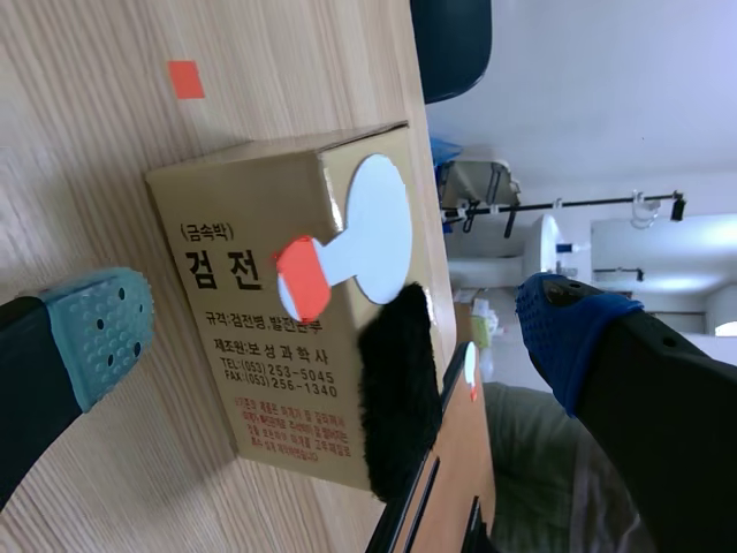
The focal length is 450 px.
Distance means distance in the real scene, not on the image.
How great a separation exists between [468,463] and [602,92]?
57.01 inches

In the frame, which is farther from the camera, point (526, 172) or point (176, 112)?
point (526, 172)

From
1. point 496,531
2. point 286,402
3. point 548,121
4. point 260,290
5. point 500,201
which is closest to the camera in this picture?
point 260,290

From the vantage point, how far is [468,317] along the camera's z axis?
211.9cm

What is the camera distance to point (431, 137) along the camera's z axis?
78.67 inches

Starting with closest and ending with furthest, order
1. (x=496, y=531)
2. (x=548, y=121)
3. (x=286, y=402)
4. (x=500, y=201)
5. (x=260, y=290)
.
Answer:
(x=260, y=290), (x=286, y=402), (x=496, y=531), (x=548, y=121), (x=500, y=201)

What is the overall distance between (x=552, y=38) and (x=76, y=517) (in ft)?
5.193

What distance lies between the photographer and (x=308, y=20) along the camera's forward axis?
343mm

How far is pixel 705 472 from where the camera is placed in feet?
0.210

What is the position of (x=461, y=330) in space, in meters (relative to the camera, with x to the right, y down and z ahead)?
(0.407, 0.268, 2.160)

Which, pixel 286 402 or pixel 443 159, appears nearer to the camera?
pixel 286 402

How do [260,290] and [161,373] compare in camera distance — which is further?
[161,373]

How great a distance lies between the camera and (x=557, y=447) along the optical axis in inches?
39.40

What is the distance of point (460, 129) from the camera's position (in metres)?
1.927

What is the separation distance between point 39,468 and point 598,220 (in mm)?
2483

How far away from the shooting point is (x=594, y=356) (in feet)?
0.292

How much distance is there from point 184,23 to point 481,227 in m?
2.333

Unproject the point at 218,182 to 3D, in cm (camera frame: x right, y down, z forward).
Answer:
(-6.7, -3.9, 19.1)

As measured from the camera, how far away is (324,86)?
0.362 metres

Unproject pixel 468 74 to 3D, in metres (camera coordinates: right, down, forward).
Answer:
(0.123, -0.267, 0.598)

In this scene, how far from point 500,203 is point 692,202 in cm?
89.0

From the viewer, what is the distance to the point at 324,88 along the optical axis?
362 millimetres

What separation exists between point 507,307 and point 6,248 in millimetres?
2310
